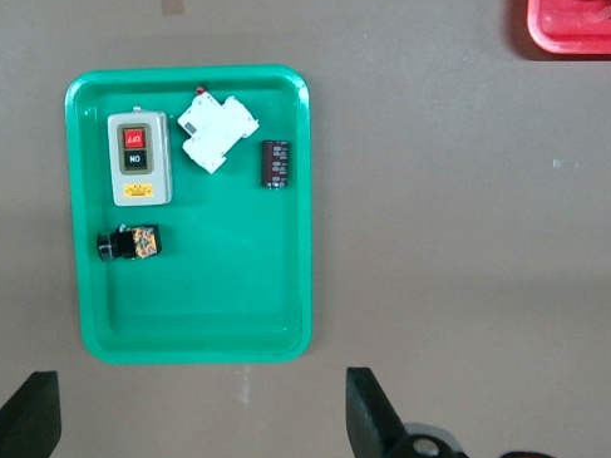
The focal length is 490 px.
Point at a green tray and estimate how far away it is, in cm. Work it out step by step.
Pixel: (225, 296)
Opposite edges: (186, 67), (195, 362)
Span in pixels = sqrt((195 - 186)**2 + (362 - 67)**2) = 295 px
Physical span ~ 33.5 cm
Depth = focal length * physical span / span in pixels = 490 * 33.5 / 295 = 55.6 cm
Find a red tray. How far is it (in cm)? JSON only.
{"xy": [571, 20], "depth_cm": 52.2}
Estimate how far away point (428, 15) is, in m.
0.523
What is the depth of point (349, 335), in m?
0.579
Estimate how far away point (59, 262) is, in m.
0.577
